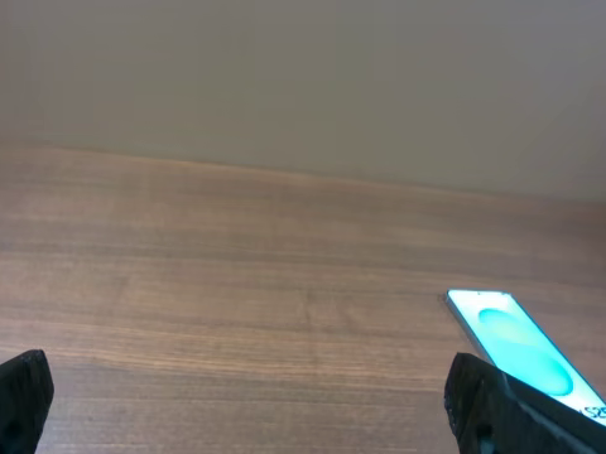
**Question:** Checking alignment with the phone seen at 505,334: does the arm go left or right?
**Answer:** right

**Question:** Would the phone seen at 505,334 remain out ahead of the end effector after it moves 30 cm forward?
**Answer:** No

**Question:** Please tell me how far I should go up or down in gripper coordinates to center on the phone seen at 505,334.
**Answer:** Down by 16.6 cm

